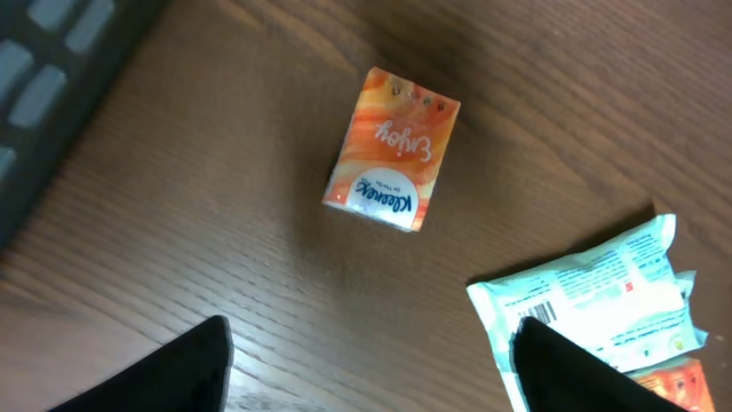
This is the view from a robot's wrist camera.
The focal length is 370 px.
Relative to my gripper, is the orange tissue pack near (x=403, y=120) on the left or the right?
Right
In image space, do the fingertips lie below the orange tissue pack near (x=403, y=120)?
Yes
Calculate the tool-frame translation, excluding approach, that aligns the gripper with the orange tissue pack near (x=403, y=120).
Right: 0.019 m; up: 0.027 m
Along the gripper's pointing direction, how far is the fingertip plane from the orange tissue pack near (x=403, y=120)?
0.122 m
